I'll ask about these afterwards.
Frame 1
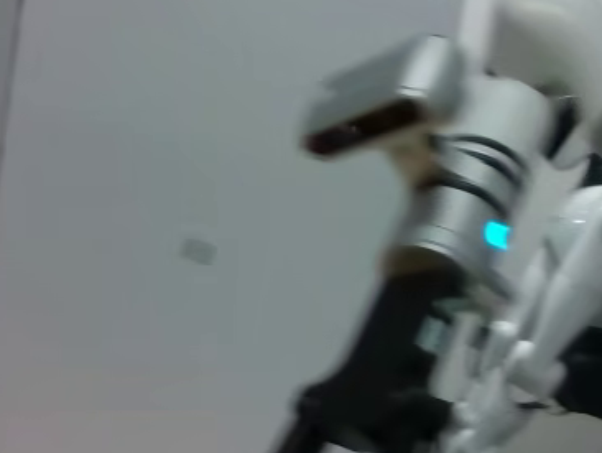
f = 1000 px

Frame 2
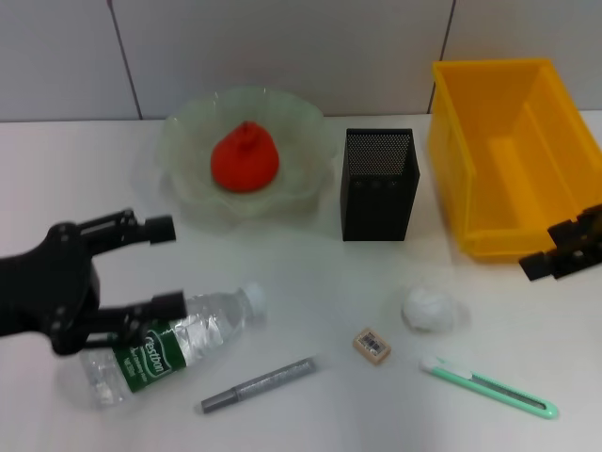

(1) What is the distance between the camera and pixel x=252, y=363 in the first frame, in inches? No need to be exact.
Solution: Somewhere near 35 inches.
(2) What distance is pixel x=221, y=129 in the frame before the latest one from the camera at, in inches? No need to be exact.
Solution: I'd estimate 35 inches.
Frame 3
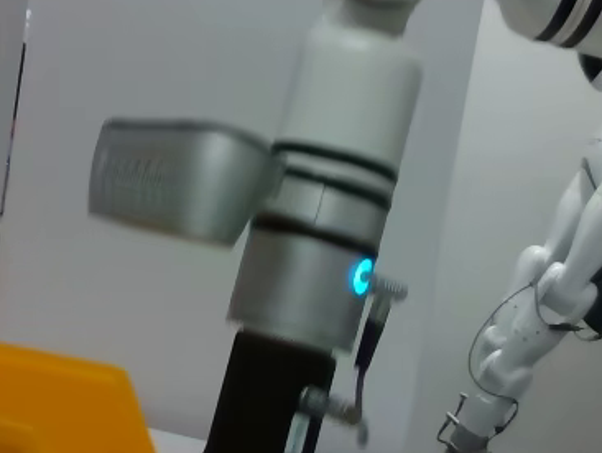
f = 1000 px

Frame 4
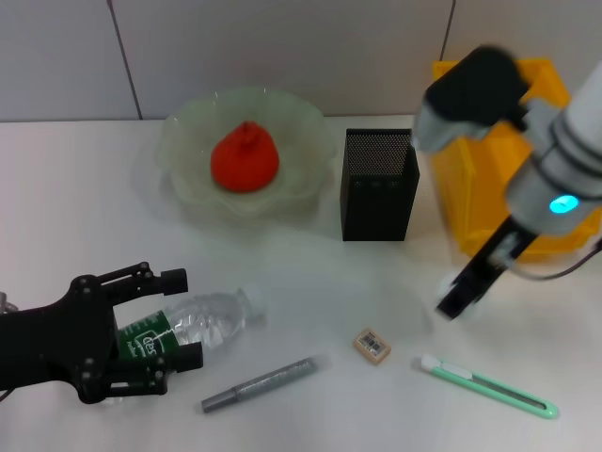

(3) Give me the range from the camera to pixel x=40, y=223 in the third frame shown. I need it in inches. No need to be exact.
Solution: Approximately 36 inches.
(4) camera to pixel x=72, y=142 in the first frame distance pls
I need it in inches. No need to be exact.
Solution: Roughly 36 inches.
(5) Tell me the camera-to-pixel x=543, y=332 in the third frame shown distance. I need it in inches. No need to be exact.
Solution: The depth is 78 inches.
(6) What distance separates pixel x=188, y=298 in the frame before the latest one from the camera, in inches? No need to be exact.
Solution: Estimated at 36 inches.
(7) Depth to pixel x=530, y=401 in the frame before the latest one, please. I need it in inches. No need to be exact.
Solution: 101 inches.
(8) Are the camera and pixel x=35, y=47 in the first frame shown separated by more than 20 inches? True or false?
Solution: True.
